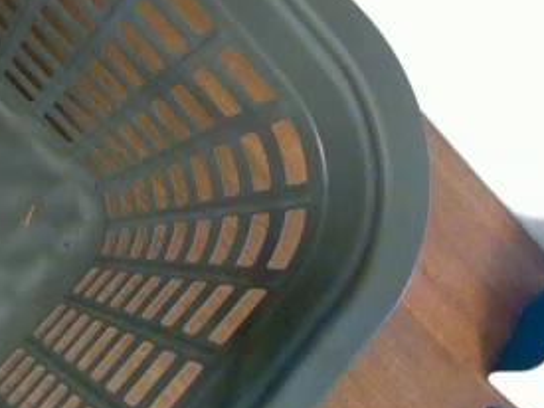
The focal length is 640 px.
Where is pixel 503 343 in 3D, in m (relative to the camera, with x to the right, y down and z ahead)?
(0.210, 0.130, 0.637)

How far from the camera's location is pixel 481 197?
641 millimetres

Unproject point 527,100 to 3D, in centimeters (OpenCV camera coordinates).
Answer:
(19.7, -8.1, 54.9)

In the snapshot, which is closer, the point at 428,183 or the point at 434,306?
the point at 428,183

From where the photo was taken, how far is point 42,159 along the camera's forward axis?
412 mm

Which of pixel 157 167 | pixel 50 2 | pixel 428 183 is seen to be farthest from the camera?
pixel 157 167

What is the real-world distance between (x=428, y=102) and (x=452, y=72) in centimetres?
4.7

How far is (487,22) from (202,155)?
299mm

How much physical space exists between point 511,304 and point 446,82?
22.2cm

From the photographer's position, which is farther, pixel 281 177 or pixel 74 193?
pixel 74 193

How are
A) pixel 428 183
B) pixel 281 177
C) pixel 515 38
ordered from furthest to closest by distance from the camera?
pixel 515 38 → pixel 281 177 → pixel 428 183

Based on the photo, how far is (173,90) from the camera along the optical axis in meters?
0.287

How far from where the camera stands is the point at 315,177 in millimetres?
244

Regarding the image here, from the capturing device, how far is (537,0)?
1.558 feet

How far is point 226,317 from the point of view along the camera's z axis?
0.824 feet

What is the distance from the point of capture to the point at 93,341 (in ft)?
1.048

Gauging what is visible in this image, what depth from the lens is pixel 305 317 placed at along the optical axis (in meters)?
0.215

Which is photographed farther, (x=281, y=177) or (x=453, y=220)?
(x=453, y=220)

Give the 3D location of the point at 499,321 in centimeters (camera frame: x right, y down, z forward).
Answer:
(20.7, 11.0, 63.7)

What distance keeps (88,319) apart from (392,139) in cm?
20.6

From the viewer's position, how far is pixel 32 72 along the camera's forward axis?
14.21 inches

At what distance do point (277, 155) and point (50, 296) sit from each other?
21.8 centimetres

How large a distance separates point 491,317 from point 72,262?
0.404 metres
